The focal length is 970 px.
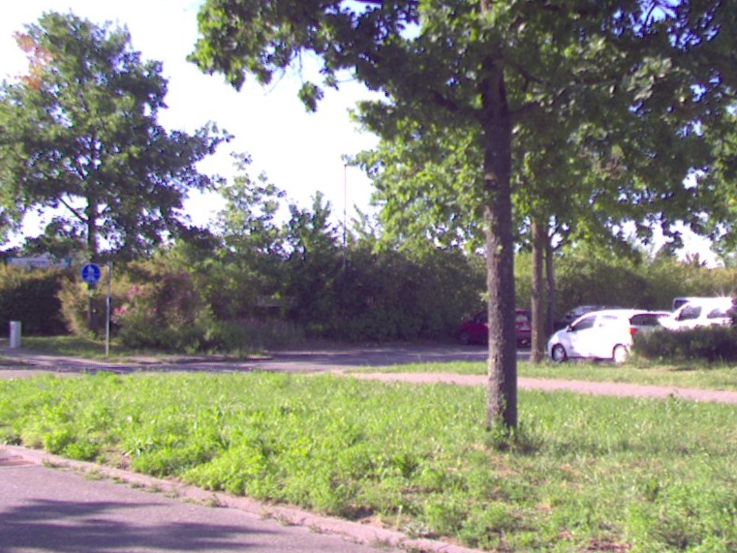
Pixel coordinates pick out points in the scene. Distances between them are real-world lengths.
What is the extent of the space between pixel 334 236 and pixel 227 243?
4242 millimetres

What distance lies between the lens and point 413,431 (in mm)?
10550

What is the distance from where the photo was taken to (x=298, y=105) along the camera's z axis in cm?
1158

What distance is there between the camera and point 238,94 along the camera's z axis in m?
9.99

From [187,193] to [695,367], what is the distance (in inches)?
802

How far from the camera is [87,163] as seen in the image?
3493 centimetres

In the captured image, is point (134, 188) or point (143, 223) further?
point (143, 223)

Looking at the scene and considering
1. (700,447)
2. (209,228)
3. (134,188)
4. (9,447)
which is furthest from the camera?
(209,228)

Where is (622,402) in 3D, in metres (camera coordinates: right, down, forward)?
(3.65, 1.75, 13.57)

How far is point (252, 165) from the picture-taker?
39.0 m

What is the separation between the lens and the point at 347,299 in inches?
1514

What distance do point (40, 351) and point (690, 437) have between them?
86.0 ft

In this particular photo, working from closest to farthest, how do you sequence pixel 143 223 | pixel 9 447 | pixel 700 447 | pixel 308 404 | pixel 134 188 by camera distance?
pixel 700 447 < pixel 9 447 < pixel 308 404 < pixel 134 188 < pixel 143 223

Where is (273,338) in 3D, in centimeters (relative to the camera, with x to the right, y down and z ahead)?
(-349, 227, 3674)

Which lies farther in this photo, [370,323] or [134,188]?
[370,323]

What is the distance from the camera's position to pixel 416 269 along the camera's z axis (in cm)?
3953

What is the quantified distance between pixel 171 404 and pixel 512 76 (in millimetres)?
7619

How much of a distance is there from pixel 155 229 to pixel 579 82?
25555 mm

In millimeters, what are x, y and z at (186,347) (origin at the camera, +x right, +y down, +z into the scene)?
(-5839, 2237, 31872)

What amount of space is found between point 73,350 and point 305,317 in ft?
30.5

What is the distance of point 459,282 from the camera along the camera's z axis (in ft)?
134

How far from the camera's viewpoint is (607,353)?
25.7 m

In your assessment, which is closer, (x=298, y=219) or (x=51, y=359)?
(x=51, y=359)
